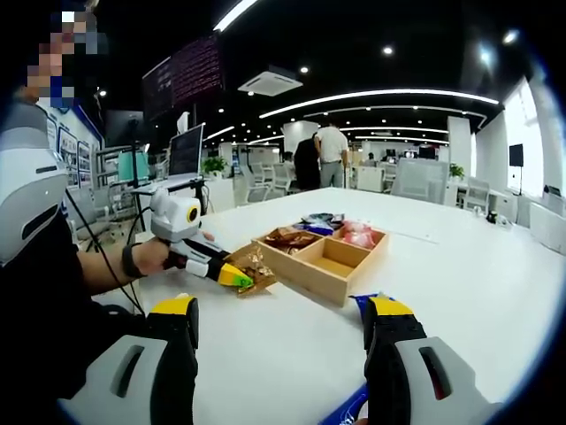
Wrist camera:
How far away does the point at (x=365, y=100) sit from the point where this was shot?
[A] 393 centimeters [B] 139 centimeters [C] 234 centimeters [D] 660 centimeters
A
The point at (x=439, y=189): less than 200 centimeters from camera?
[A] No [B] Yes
B
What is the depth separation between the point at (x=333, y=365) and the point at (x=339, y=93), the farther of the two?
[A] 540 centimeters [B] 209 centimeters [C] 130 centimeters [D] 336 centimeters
D
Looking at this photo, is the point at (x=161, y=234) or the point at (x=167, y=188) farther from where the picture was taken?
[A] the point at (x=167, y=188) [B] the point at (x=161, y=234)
A
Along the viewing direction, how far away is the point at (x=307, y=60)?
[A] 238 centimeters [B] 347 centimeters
A
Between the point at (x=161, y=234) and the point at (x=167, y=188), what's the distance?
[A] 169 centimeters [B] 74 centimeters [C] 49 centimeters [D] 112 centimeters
C
